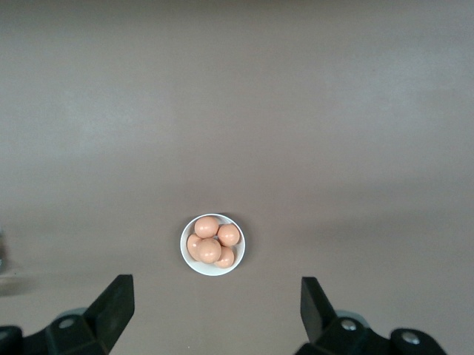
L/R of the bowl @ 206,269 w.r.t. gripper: left
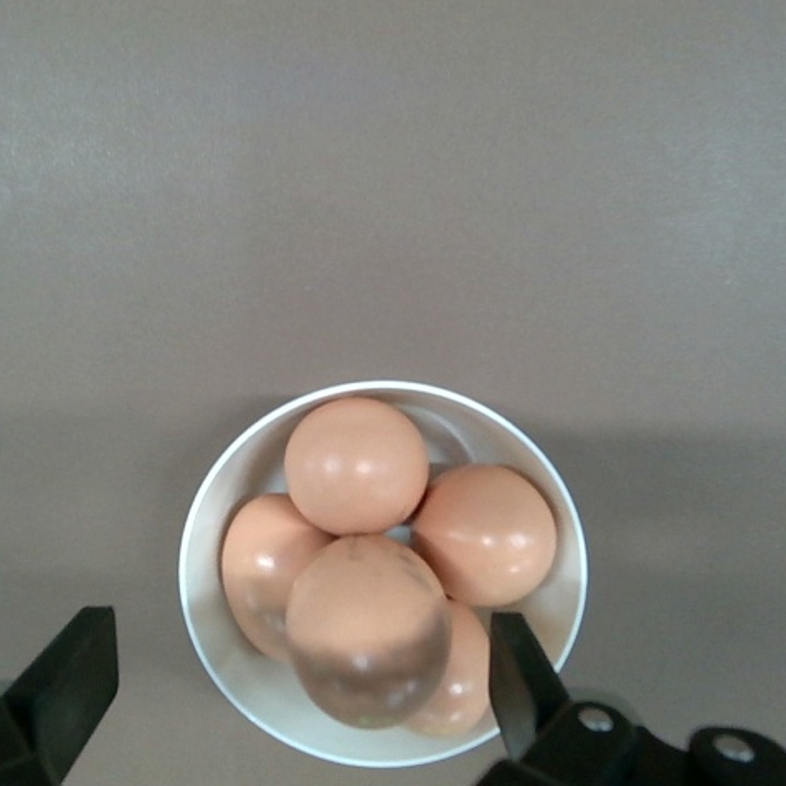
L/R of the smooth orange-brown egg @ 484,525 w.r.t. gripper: right
